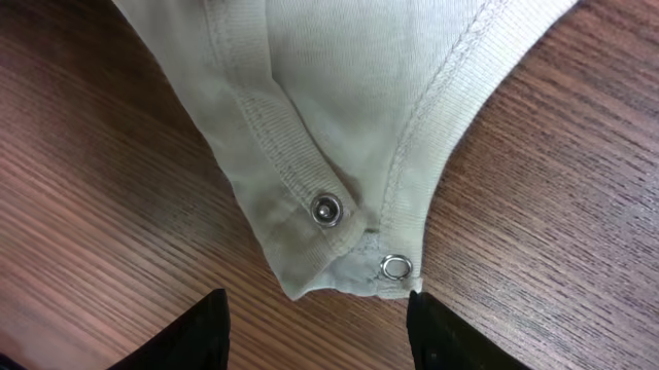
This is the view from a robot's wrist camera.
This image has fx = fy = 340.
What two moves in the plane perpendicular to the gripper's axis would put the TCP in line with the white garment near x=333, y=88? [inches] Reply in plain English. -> The alignment correction needed for the white garment near x=333, y=88 in the gripper's own frame is 0.1 inches right and 2.3 inches up.
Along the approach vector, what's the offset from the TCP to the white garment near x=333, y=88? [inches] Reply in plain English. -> The gripper's remaining advance to be level with the white garment near x=333, y=88 is 0.6 inches.
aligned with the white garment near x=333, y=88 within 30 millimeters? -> Nope.
